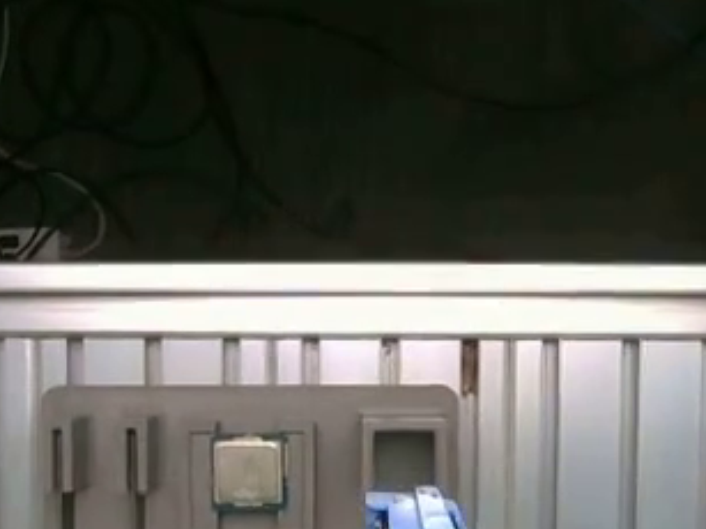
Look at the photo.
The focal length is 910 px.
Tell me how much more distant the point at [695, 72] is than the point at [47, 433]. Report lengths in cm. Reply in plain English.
Around 87 cm deeper.
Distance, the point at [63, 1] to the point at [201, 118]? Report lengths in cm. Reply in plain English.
Close to 26 cm.
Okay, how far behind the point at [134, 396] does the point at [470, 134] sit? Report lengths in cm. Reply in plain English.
By about 85 cm.
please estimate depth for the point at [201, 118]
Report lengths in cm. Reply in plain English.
131 cm or so.
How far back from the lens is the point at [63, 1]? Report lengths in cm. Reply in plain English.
The camera is 134 cm from the point at [63, 1].
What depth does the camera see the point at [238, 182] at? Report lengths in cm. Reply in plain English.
That's 130 cm.
